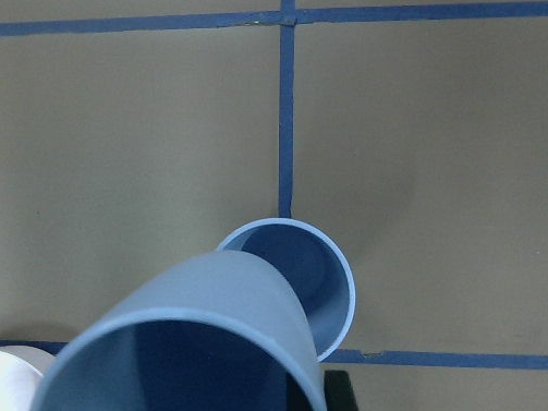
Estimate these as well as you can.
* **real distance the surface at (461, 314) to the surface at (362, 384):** 8.5 centimeters.
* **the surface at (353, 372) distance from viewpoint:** 35.8 centimeters.
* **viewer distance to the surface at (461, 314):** 34.8 centimeters.
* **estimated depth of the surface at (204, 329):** 23.2 centimeters.
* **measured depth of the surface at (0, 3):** 37.7 centimeters.
